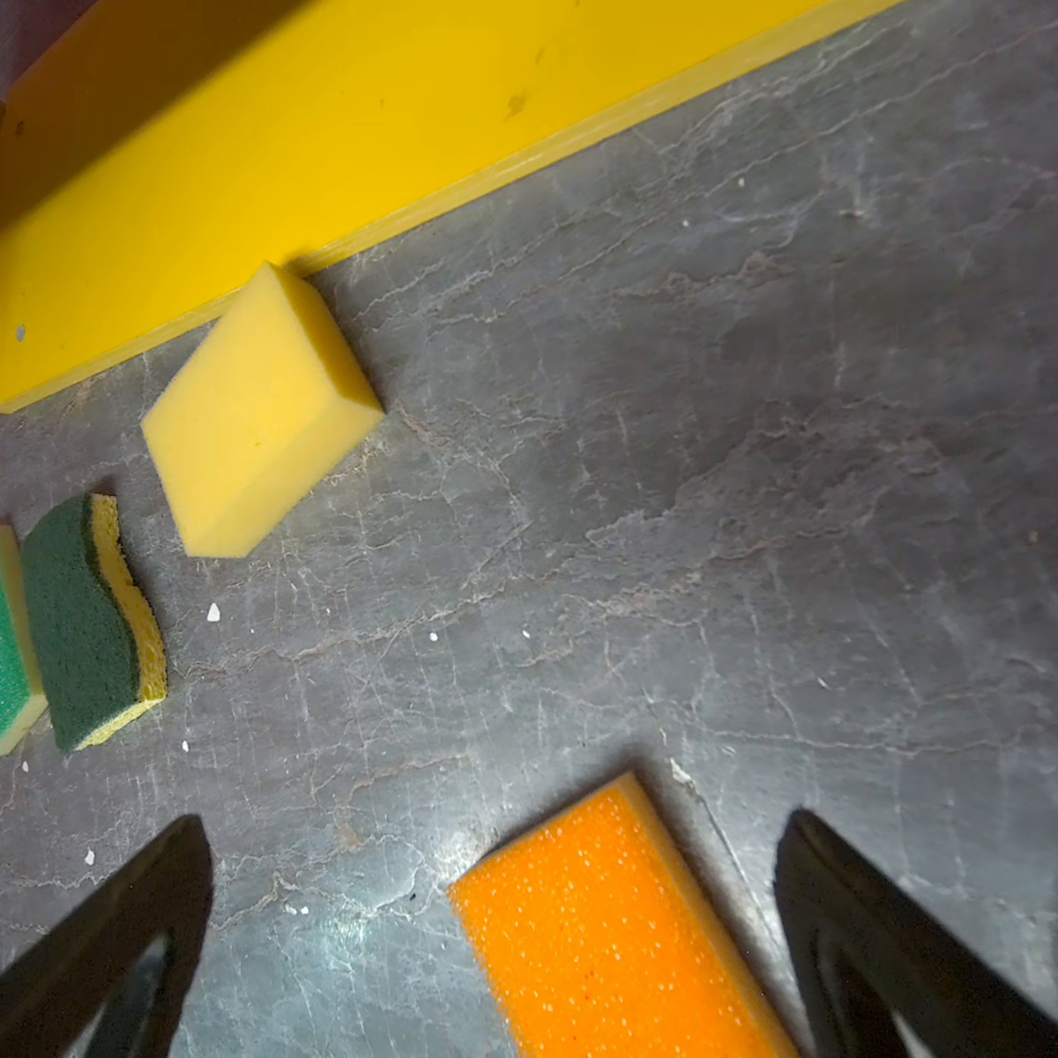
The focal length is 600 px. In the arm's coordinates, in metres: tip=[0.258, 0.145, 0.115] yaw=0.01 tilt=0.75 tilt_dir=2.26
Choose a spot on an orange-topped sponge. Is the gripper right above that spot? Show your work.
Orange-topped sponge: pixel (611, 927)
Where the gripper would land: (657, 725)
Offset right in the image ≈ -0.008 m
Offset up in the image ≈ -0.050 m
Image right, in the arm's axes = (cos(yaw), sin(yaw)) = (cos(0.01), sin(0.01)) = (1.000, 0.010)
Image up, in the arm's axes = (-sin(yaw), cos(yaw)) = (-0.010, 1.000)
Move = offset right × image right + offset up × image up = -0.008 × (1.000, 0.010) + (-0.050) × (-0.010, 1.000) = (-0.007, -0.050) m
New position = tip + move = (0.258, 0.145) + (-0.007, -0.050) = (0.251, 0.095) m
Distance to move = √((-0.007)² + (-0.050)²) = 0.050 m
Lined up (within 0.02 m)? 0.050 ≥ 0.02, so no
